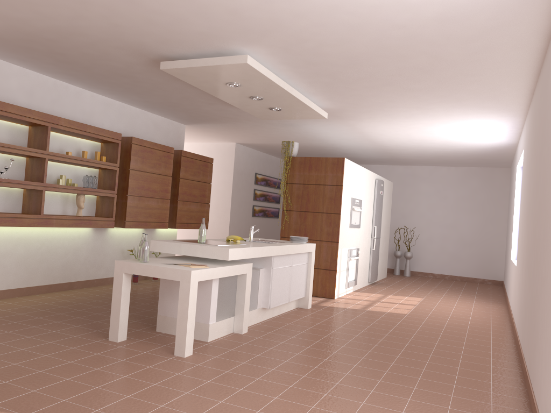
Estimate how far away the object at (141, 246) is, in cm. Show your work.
Opposite edges: (145, 233), (137, 258)
Actual span ≈ 22.6 cm
Apparent span = √((145 − 137)² + (258 − 233)²) = 26 px
Focal length ≈ 480 px
Depth = focal length × actual span ÷ apparent span = 480 × 22.6 ÷ 26 = 417.2 cm
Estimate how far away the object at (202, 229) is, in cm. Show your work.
Opposite edges: (203, 217), (201, 243)
Actual span ≈ 23.5 cm
Apparent span = √((203 − 201)² + (243 − 217)²) = 26 px
Depth = focal length × actual span ÷ apparent span = 480 × 23.5 ÷ 26 = 433.8 cm
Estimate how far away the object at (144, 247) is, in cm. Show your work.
Opposite edges: (146, 234), (143, 262)
Actual span ≈ 23.1 cm
Apparent span = √((146 − 143)² + (262 − 234)²) = 28 px
Depth = focal length × actual span ÷ apparent span = 480 × 23.1 ÷ 28 = 396.0 cm
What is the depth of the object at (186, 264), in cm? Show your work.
Opposite edges: (166, 263), (207, 265)
Actual span ≈ 33.5 cm
Apparent span = √((207 − 166)² + (265 − 263)²) = 41 px
Depth = focal length × actual span ÷ apparent span = 480 × 33.5 ÷ 41 = 392.2 cm
